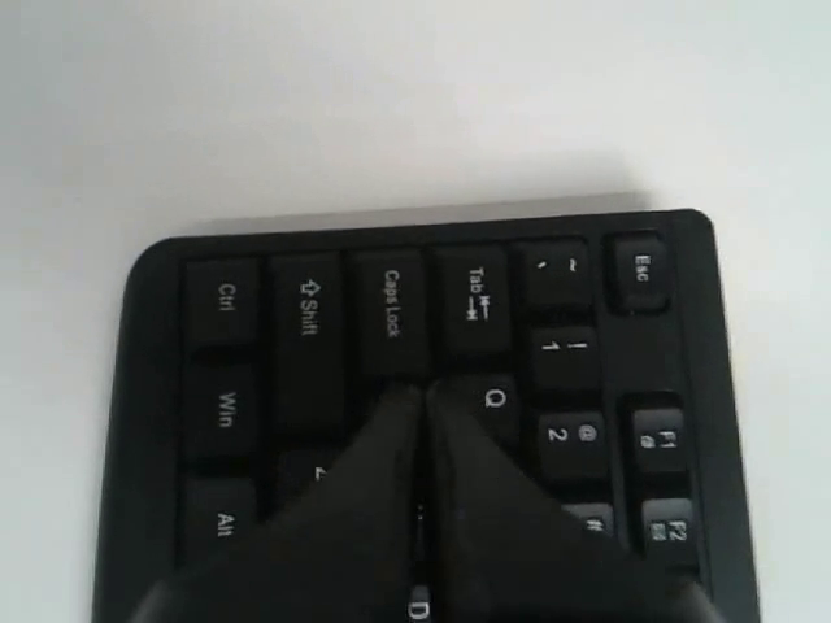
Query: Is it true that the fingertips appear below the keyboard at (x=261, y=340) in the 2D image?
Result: yes
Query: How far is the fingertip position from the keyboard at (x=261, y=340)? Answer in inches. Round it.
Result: 2
